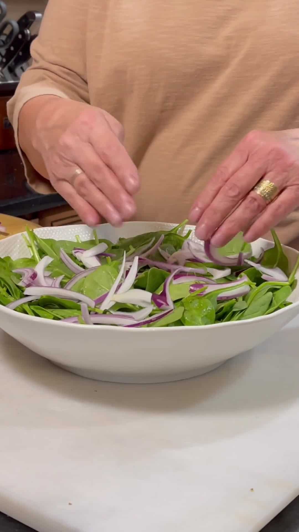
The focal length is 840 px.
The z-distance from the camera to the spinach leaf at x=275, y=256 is 78.2 cm.
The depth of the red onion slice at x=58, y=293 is 69.0 cm.
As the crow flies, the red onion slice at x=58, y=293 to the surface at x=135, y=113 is 34.2 cm.
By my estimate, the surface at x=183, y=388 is 68.0 cm from the camera.
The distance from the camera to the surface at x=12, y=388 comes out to 67.1 cm.
